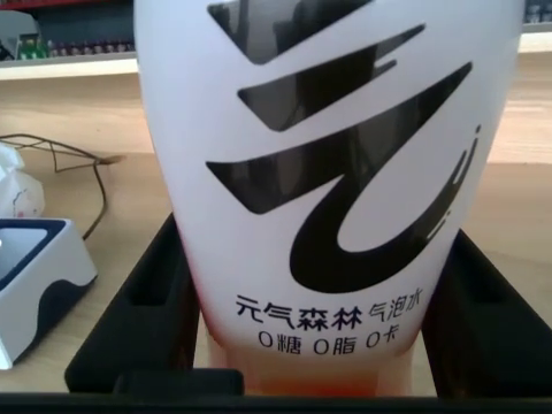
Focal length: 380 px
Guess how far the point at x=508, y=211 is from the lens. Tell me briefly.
403 millimetres from the camera.
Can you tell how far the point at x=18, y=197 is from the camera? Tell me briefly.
It's roughly 439 millimetres from the lens.
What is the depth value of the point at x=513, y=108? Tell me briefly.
456 millimetres from the camera.
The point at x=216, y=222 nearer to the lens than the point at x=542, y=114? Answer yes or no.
Yes
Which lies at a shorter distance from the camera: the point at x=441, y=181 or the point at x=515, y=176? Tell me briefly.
The point at x=441, y=181 is closer to the camera.
